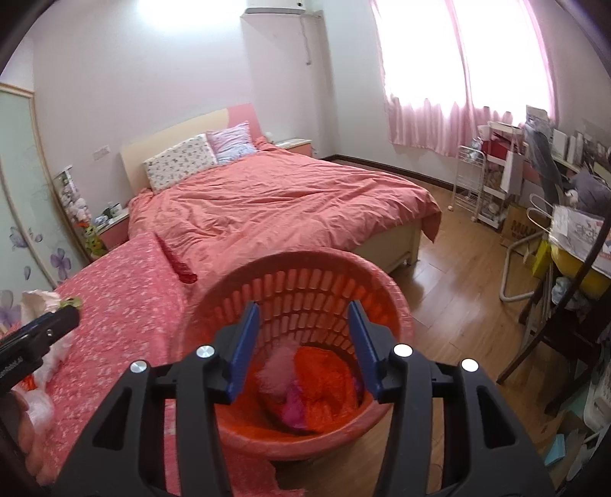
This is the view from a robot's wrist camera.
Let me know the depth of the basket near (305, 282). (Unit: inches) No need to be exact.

15 inches

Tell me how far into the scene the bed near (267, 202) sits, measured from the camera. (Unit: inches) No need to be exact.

45 inches

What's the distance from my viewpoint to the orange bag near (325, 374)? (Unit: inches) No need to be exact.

13 inches

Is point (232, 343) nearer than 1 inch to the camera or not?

No

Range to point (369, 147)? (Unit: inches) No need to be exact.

102 inches

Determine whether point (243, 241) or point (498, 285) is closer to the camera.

Point (243, 241)

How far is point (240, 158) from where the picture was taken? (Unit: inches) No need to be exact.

82 inches

